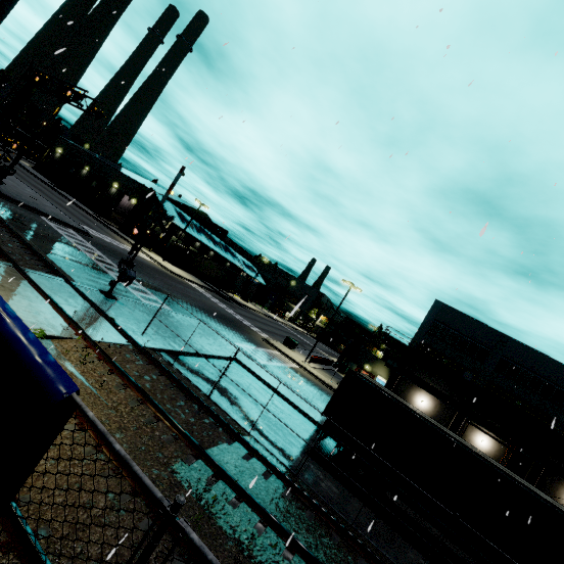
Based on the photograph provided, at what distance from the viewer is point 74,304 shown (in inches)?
504

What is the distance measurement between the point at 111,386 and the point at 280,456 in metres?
6.02

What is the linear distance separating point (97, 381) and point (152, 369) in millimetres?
2621

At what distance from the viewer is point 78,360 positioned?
9.49m

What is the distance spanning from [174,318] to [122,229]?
121 ft

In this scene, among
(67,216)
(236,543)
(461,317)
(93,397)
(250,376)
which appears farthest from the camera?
(461,317)

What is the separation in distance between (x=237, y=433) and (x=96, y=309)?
794 centimetres

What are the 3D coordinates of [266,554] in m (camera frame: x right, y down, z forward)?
(-0.31, 5.48, 6.68)

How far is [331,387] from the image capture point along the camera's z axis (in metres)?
31.3

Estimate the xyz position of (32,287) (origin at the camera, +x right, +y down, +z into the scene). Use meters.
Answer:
(-8.92, 0.20, 12.03)

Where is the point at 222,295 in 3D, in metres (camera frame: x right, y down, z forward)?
(-9.58, 2.23, 53.16)

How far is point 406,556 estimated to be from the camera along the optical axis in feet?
35.2

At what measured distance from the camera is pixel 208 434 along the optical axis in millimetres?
9603

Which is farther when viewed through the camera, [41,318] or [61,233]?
[61,233]

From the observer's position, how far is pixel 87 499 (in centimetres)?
547

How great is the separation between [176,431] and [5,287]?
24.6ft

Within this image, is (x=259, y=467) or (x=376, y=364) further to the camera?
(x=376, y=364)

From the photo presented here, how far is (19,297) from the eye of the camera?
10734 millimetres

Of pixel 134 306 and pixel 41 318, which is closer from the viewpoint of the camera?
pixel 41 318

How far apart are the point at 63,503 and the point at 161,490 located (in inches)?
72.2

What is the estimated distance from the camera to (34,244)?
18.2 m

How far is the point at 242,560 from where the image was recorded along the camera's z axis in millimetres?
6224

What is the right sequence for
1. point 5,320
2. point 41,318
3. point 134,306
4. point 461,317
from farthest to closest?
point 461,317 > point 134,306 > point 41,318 > point 5,320
